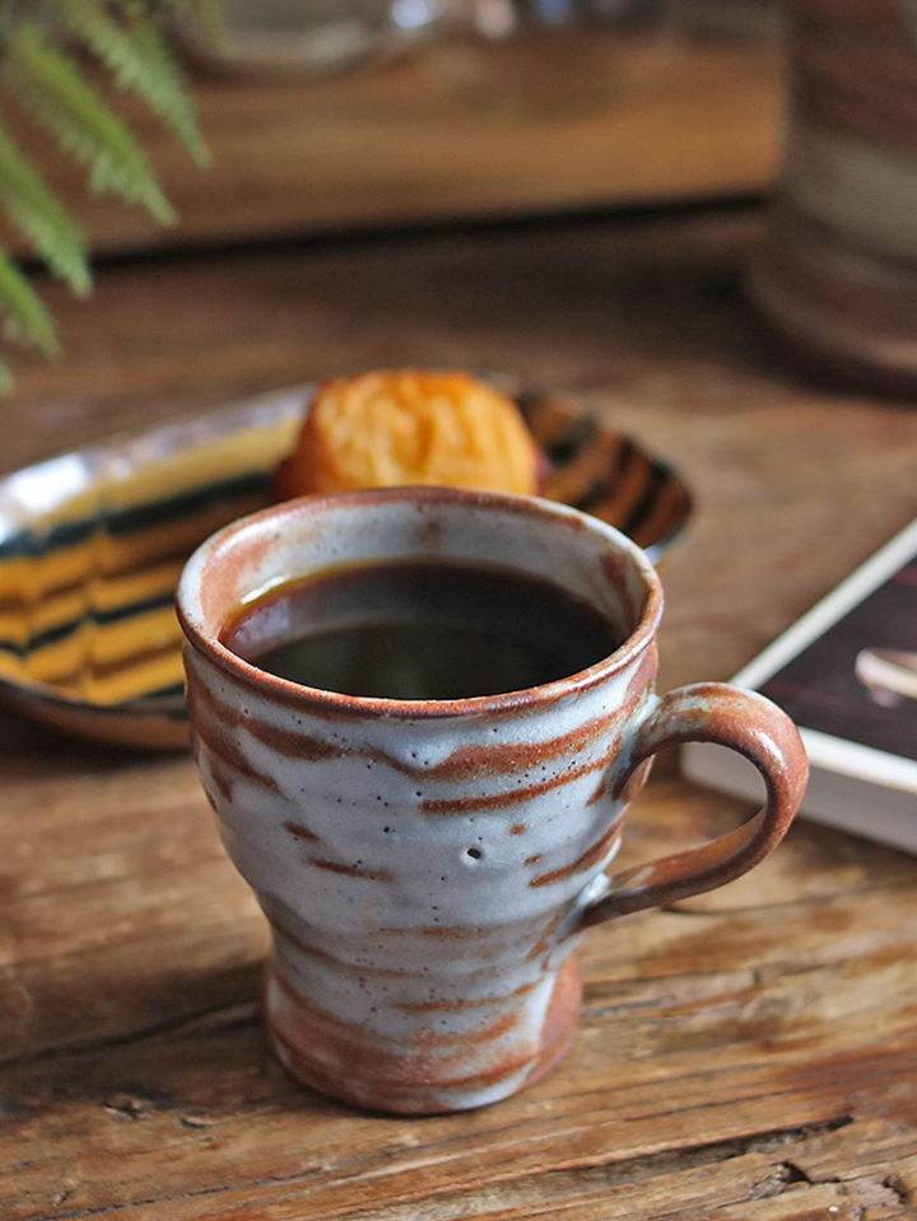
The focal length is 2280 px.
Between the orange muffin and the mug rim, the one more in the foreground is the mug rim.
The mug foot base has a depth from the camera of 40.6 centimeters.
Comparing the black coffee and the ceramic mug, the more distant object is the black coffee.
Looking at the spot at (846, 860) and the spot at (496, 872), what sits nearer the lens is the spot at (496, 872).
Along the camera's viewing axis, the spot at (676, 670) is 53.6 centimeters out.
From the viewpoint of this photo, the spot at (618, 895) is 40.2 centimeters away.
